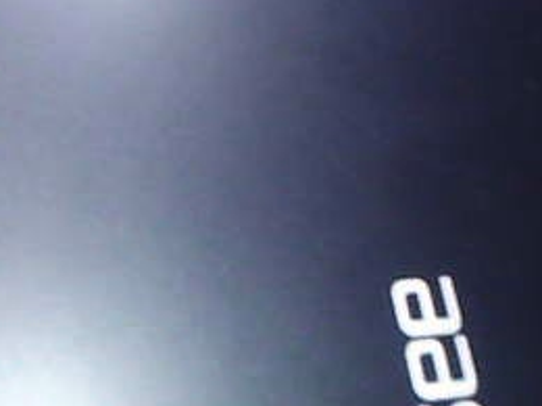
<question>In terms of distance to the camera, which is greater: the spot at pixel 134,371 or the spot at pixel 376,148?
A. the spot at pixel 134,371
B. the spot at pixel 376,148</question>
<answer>B</answer>
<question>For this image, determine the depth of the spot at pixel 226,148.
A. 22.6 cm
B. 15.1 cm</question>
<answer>B</answer>
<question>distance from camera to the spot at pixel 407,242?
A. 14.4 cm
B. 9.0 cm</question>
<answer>A</answer>
